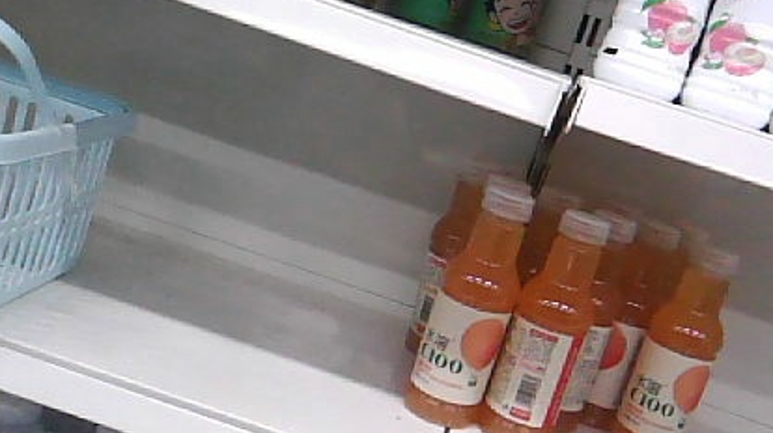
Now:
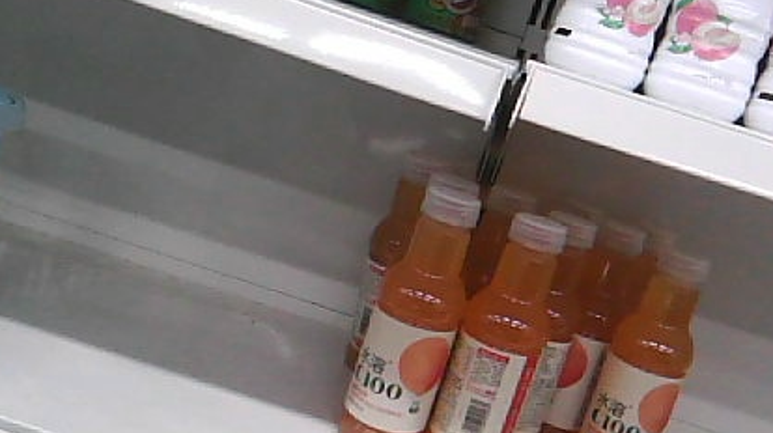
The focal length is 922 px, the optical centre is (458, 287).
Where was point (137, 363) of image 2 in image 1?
[229, 340]
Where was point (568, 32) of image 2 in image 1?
[615, 51]
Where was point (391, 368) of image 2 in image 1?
[453, 345]
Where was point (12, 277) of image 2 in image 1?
[116, 265]
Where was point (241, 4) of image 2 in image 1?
[342, 29]
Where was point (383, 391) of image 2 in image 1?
[446, 365]
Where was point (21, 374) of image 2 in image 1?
[135, 345]
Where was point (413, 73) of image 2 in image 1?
[485, 86]
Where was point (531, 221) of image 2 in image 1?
[578, 216]
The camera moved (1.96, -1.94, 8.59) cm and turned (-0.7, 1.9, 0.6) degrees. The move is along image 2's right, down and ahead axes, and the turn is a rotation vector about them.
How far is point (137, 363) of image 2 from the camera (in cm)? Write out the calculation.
In image 1: (229, 340)
Lens distortion: small
With the camera's turn undone = (229, 340) rotated by (0.7, -1.9, -0.6) degrees = (197, 332)
Shift in x = 197 - 137 = 60 px
Pixels from centre = 197 - 458 = -261 px
Depth = (focal length · move right - pixels from centre · move ahead) / shift = (922 · 1.96 - (-261) · 8.59) / 60 = (1807.12 - (-2241.99)) / 60 = 4049.11 / 60 = 67.5 cm
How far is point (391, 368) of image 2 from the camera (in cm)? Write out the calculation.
In image 1: (453, 345)
Lens distortion: small
With the camera's turn undone = (453, 345) rotated by (0.7, -1.9, -0.6) degrees = (423, 334)
Shift in y = 334 - 368 = -34 px
Pixels from centre = 334 - 287 = 47 px
Depth = (focal length · move down - pixels from centre · move ahead) / shift = (922 · (-1.94) - 47 · 8.59) / (-34) = (-1788.68 - 403.73) / (-34) = -2192.41 / (-34) = 64.5 cm
